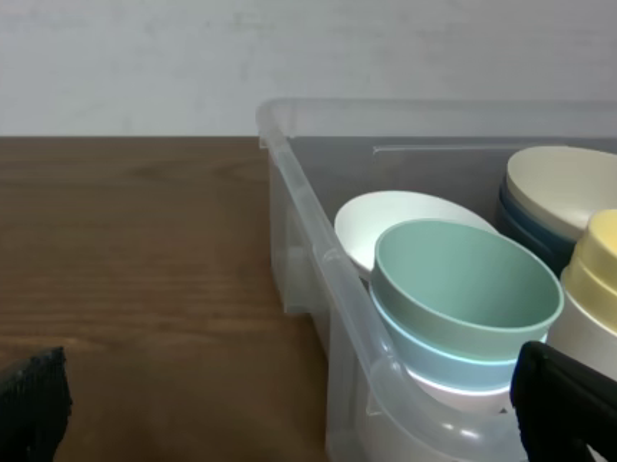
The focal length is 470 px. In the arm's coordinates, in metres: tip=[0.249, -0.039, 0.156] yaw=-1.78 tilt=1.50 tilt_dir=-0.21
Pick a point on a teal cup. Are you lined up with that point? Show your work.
Teal cup: pixel (465, 289)
Where the gripper would land, going straight down: below the image
Offset right in the image ≈ 0.099 m
Offset up in the image ≈ 0.113 m
Image right, in the arm's axes = (cos(yaw), sin(yaw)) = (cos(-1.78), sin(-1.78)) = (-0.208, -0.978)
Image up, in the arm's axes = (-sin(yaw), cos(yaw)) = (0.978, -0.208)
Move = offset right × image right + offset up × image up = 0.099 × (-0.208, -0.978) + 0.113 × (0.978, -0.208) = (0.090, -0.120) m
Target = tip + move = (0.249, -0.039) + (0.090, -0.120) = (0.339, -0.159) m
Length of the move = √(0.090² + (-0.120)²) = 0.150 m
Lined up (within 0.02 m)? 0.150 ≥ 0.02, so no
